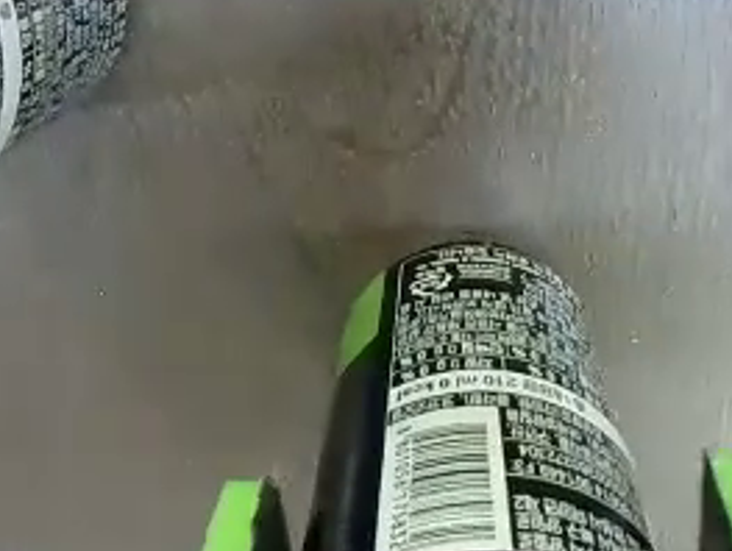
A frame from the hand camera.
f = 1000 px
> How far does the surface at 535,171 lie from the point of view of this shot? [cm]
About 19.6 cm from the camera.
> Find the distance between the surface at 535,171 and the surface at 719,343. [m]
About 0.058 m apart.
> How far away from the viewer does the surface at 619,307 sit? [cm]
It's 20.8 cm away.
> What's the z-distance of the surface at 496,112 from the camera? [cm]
The surface at 496,112 sits about 19.2 cm away.
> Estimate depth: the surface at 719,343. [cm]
Somewhere near 21.0 cm.
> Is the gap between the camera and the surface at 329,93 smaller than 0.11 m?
nope
